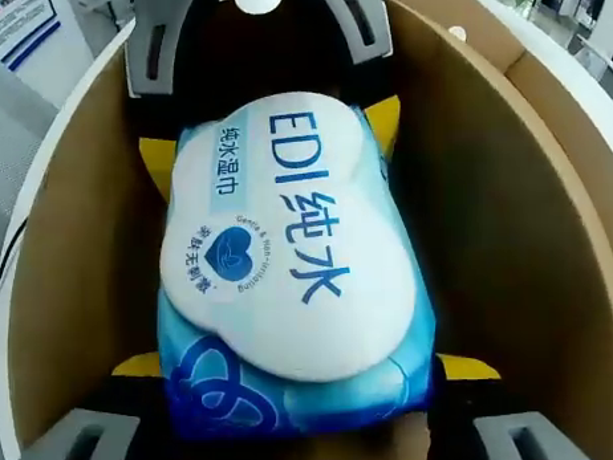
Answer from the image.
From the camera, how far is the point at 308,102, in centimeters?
10.5 cm

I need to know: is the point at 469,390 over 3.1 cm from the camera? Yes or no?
yes

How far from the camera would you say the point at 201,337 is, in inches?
2.7 in

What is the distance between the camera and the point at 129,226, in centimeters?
11.0 cm

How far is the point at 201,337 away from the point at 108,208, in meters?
0.070 m

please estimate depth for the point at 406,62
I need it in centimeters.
11.9 cm

